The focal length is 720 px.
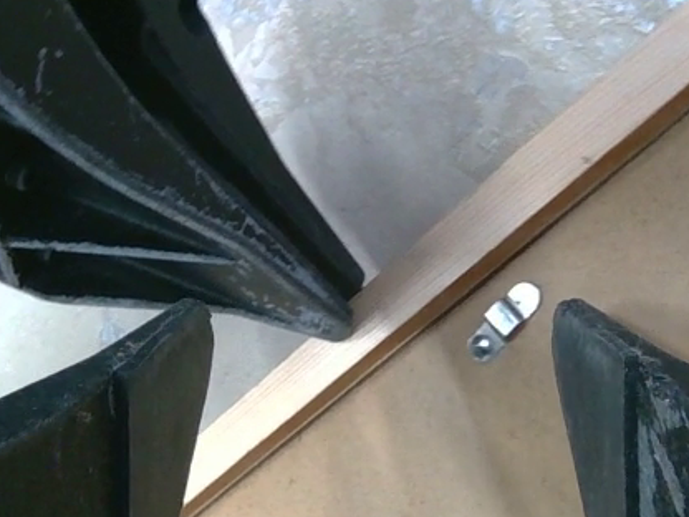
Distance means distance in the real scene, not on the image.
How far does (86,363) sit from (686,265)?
0.377 feet

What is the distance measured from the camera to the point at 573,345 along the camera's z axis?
0.132 metres

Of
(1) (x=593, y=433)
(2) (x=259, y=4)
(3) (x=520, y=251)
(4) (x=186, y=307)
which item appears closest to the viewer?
(1) (x=593, y=433)

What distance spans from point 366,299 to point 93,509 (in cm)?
10.0

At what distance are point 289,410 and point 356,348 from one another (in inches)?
1.05

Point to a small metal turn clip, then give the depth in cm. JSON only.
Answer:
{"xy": [502, 322], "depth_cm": 16.5}

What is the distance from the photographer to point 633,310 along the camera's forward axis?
15.0cm

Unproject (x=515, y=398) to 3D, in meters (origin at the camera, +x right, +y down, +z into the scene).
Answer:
(0.040, 0.032, 0.165)

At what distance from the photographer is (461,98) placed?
0.642 ft

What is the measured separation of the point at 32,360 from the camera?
1.052ft

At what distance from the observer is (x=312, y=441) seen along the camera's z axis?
19.9 cm

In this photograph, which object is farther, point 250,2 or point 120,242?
point 250,2

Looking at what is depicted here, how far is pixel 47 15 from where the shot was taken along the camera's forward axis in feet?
0.373

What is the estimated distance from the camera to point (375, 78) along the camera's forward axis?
217mm

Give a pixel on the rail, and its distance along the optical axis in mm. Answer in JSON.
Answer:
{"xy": [602, 128], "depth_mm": 149}

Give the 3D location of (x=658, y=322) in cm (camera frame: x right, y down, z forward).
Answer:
(6.6, 1.3, 14.7)

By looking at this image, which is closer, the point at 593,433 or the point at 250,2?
the point at 593,433

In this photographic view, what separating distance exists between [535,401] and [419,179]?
70 millimetres

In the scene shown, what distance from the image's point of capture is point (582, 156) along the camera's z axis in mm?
151
